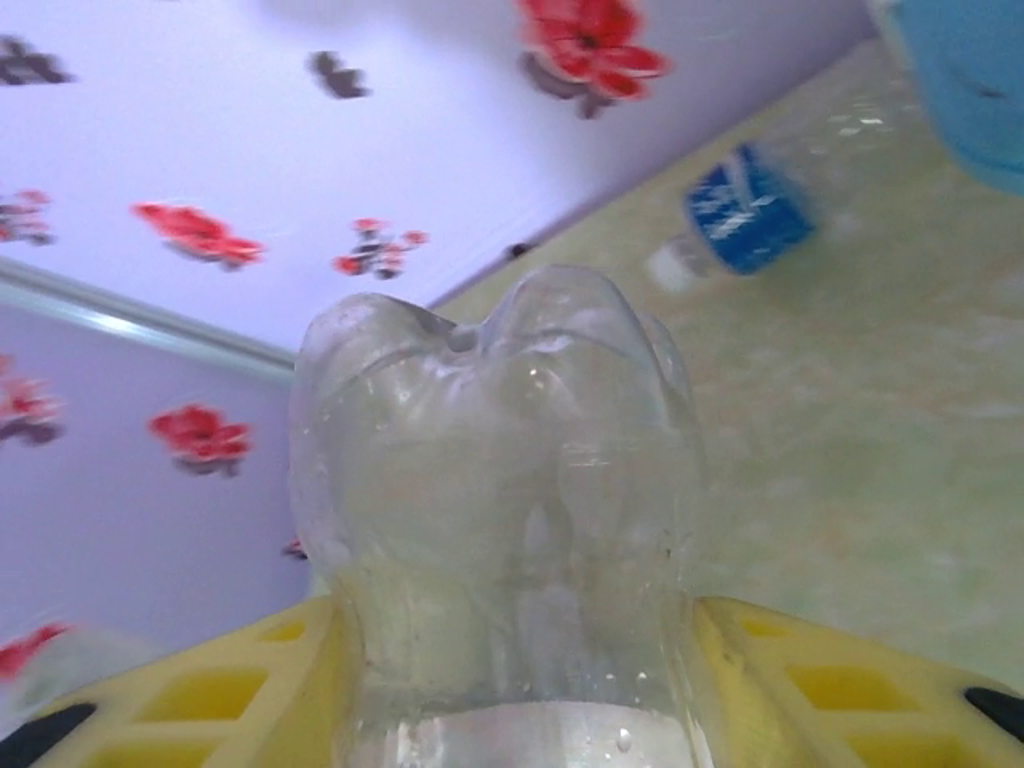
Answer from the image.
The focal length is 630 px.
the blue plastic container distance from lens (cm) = 13.9
